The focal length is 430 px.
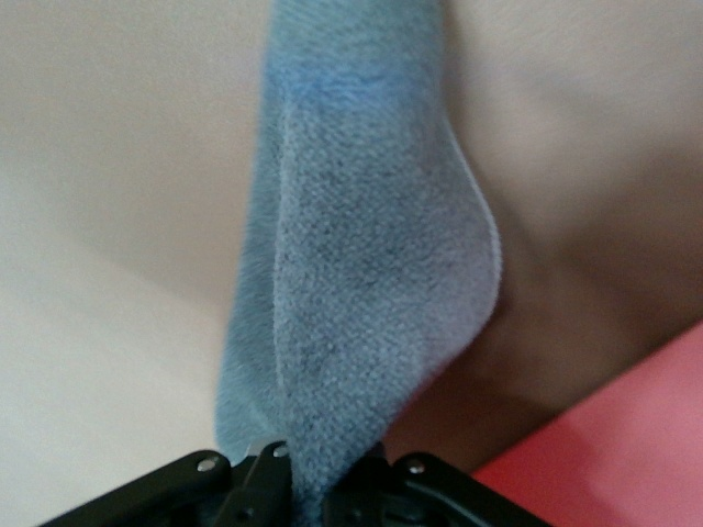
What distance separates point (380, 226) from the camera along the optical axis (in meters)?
0.143

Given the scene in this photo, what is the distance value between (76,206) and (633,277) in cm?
24.3

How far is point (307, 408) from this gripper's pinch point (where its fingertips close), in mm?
41

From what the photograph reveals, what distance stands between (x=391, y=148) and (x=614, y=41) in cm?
6.9

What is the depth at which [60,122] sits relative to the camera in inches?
7.52

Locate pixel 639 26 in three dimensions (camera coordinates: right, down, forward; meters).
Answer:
(0.077, -0.064, 0.114)

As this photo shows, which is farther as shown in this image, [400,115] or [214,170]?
[214,170]

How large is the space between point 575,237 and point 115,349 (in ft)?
0.808

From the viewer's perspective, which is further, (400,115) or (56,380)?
(56,380)

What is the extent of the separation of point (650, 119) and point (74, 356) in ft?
1.033

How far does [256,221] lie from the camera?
176 millimetres

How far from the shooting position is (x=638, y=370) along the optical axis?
149mm

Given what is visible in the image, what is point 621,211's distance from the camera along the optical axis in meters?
0.133

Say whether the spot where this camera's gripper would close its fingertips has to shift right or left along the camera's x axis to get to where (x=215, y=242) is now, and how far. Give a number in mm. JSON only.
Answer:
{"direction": "left", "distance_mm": 51}

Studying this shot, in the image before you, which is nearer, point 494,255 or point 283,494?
point 283,494

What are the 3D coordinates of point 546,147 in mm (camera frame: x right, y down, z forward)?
(60, -37, 133)

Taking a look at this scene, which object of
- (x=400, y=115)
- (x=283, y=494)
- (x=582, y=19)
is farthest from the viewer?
(x=400, y=115)

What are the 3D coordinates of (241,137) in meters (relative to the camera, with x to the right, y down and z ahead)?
(-0.044, -0.050, 0.165)

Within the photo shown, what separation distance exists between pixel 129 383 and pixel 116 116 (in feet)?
0.528

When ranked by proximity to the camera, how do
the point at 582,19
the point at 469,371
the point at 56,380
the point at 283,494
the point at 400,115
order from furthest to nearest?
the point at 56,380, the point at 469,371, the point at 400,115, the point at 582,19, the point at 283,494

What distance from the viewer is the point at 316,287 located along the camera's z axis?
0.140m

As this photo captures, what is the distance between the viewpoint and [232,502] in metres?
0.090

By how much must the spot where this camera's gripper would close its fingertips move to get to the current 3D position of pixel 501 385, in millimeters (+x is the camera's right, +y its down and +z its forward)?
(70, -11, 8)

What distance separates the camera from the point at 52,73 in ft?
0.594

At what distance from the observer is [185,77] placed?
0.162 metres

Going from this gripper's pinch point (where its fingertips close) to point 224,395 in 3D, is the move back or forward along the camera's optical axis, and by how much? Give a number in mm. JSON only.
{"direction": "forward", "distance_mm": 42}

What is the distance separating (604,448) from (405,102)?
149 mm
